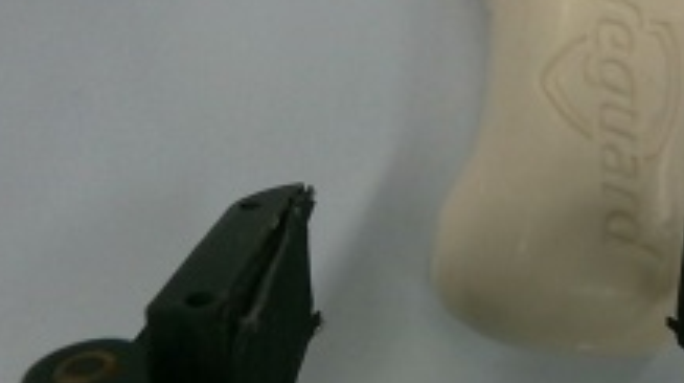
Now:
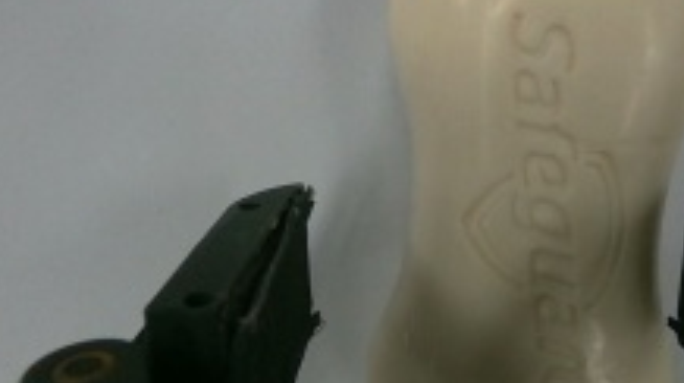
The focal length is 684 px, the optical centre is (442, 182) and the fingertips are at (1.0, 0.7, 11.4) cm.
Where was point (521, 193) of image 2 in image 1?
[593, 54]
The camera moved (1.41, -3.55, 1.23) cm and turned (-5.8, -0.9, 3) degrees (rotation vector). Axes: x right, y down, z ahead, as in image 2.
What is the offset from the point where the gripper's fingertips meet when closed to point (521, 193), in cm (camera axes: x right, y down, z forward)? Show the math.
Match in image 1: (593, 54)
Lens distortion: small
Corrected for the turn = (593, 54) rotated by (5.8, 0.9, -3) degrees = (599, -28)
Disparity in y = -28 − 193 = -221 px
Pixels from centre = -28 − 182 = -210 px
Depth = (focal length × move down − pixels from centre × move ahead) ÷ disparity = (684 × (-3.55) − (-210) × 1.23) ÷ (-221) = (-2428.2 − (-258.3)) ÷ (-221) = -2169.9 ÷ (-221) = 9.8 cm
Right of the camera = (x − centre x) × depth ÷ focal length = (521 − 442) × 9.8 ÷ 684 = 1.1 cm
Down from the camera = (y − centre y) × depth ÷ focal length = (193 − 182) × 9.8 ÷ 684 = 0.2 cm
From the fingertips = (right, down, depth) − fingertips = (1.1, 0.2, 9.8) − (1.0, 0.7, 11.4) = (0.1, -0.5, -1.6) cm
If I closed now, would that point be between the fingertips? maybe
